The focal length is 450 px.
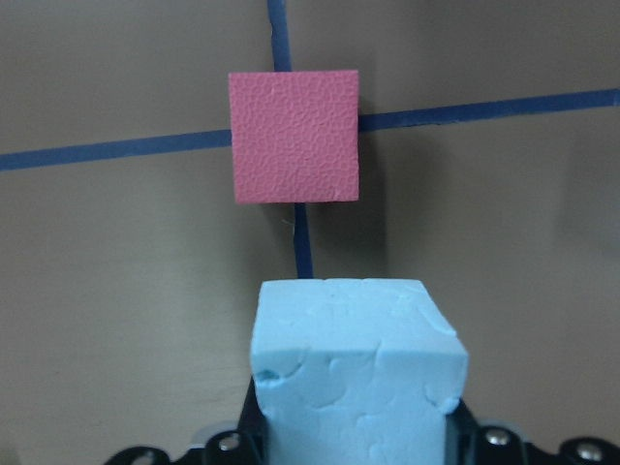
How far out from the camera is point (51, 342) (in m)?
0.29

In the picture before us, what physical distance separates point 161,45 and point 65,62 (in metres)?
0.06

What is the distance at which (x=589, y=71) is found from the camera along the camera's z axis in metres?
0.27

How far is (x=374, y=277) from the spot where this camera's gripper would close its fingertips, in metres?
0.13

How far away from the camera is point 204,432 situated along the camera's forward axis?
0.30 meters

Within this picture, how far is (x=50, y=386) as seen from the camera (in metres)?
0.30

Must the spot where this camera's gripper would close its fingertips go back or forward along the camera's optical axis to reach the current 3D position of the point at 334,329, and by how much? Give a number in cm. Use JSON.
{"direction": "back", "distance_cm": 2.1}

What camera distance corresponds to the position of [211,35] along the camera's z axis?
0.26m

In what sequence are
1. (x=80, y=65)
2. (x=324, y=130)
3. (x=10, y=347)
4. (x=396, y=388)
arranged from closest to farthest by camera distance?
(x=396, y=388), (x=324, y=130), (x=80, y=65), (x=10, y=347)

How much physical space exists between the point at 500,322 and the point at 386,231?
0.318ft

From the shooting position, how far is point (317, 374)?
13.2 cm

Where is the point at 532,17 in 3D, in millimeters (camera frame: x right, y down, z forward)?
(127, -125, 259)

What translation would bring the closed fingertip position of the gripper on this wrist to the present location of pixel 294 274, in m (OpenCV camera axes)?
(-0.024, -0.032, 0.125)

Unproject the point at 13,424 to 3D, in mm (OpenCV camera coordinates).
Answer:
(-201, 128, 300)

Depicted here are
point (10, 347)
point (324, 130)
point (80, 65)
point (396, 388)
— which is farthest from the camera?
point (10, 347)

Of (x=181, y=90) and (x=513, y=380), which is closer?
(x=181, y=90)

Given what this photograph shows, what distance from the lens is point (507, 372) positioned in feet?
0.98

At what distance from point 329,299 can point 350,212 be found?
0.13m

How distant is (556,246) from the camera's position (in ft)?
0.93

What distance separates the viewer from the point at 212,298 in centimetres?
28.7

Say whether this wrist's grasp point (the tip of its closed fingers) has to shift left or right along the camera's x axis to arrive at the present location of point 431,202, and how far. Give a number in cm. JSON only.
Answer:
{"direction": "right", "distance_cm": 6.1}

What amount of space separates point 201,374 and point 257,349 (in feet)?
0.60

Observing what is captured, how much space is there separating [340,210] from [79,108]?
16.6cm

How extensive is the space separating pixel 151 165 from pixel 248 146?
9.0 centimetres

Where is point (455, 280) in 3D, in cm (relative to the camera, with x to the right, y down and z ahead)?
(9.1, 2.9, 28.6)

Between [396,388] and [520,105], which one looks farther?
[520,105]
